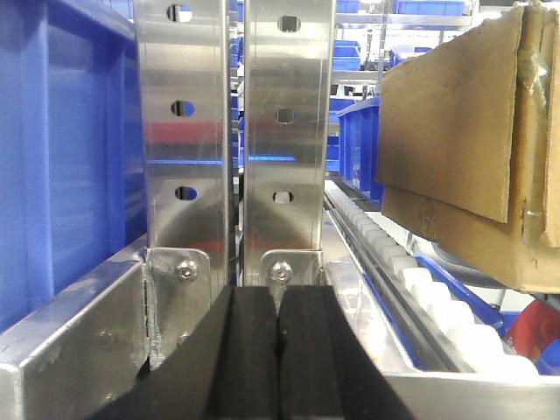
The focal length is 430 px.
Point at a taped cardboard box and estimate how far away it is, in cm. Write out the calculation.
Location: (469, 164)
Opposite edges: (469, 31), (469, 262)
Apparent span = 262 - 31 = 231 px
Real span: about 19.7 cm
Distance = focal length * real span / apparent span = 430 * 19.7 / 231 = 36.7 cm
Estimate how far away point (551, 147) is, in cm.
27.6
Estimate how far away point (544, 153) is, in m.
0.280
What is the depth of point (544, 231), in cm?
29.1
